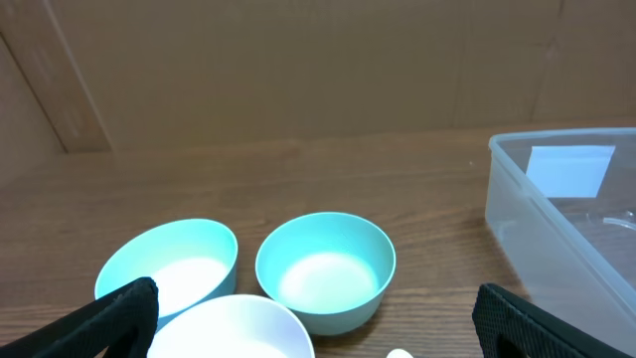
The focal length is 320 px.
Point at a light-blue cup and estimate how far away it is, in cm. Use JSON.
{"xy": [325, 258], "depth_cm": 33.2}
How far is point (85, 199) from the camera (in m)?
0.484
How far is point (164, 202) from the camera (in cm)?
45.9
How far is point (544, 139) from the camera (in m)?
0.324
